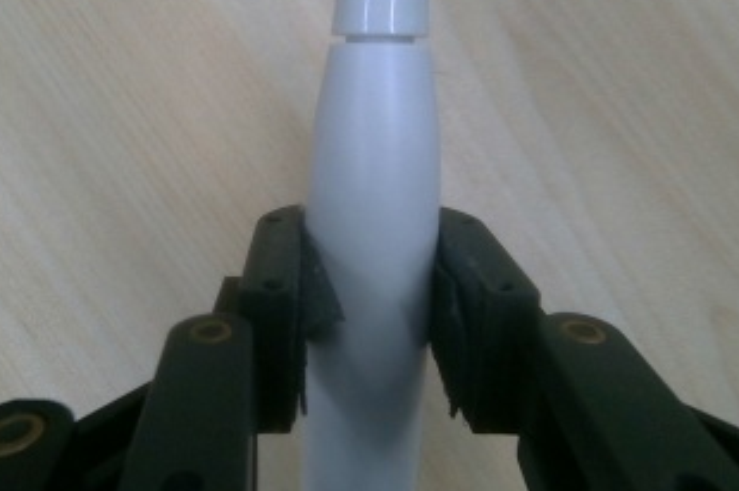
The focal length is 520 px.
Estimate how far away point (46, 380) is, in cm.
15.0
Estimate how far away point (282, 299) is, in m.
0.073
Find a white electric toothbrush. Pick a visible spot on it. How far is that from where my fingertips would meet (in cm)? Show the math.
Where the fingertips would meet: at (357, 242), depth ≈ 11.2 cm
White electric toothbrush: at (375, 170), depth ≈ 8.2 cm
Ahead = object depth - fingertip depth = 8.2 - 11.2 = -3.0 cm
Right of the fingertips ≈ 0.1 cm
Down from the fingertips ≈ -1.3 cm
Straight-line distance = √(ahead² + right² + down²) = √((-3.0)² + 0.1² + (-1.3)²) = 3.3 cm
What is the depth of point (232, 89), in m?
0.151
